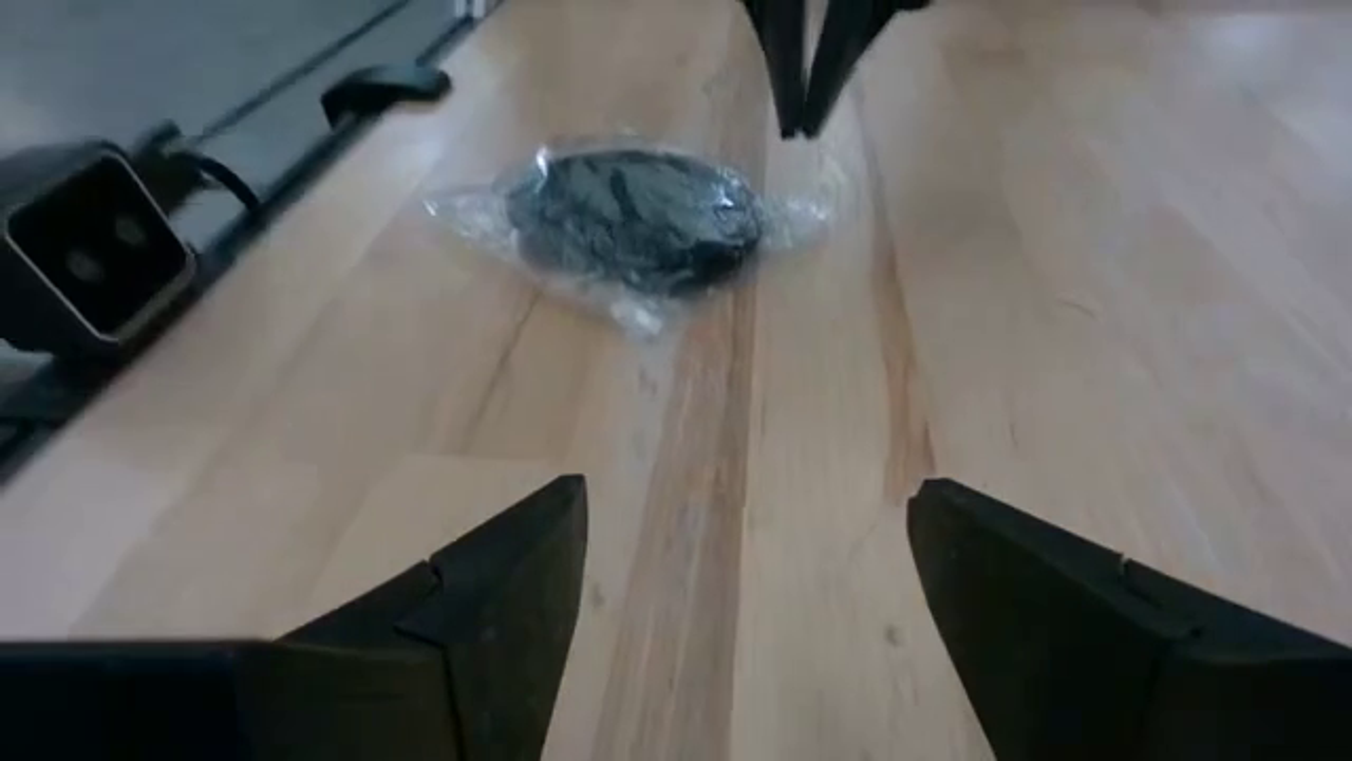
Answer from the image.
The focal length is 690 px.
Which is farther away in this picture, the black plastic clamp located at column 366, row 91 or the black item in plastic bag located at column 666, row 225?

the black plastic clamp

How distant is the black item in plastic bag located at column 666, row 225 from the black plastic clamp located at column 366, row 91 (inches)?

about 8 in

